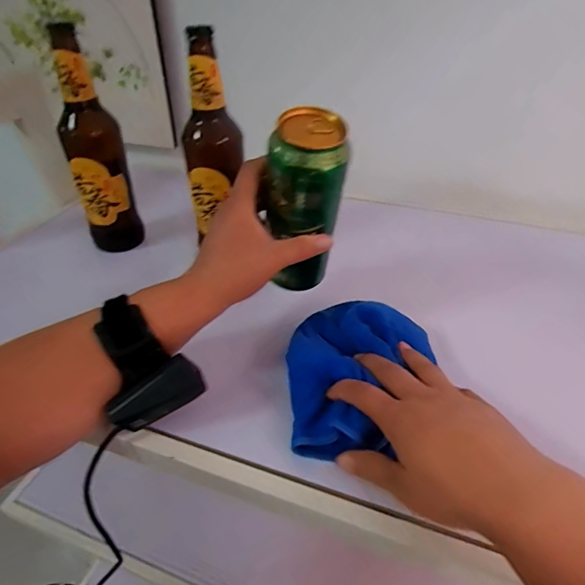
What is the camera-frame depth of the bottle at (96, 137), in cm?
52.2
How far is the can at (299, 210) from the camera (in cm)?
37.8
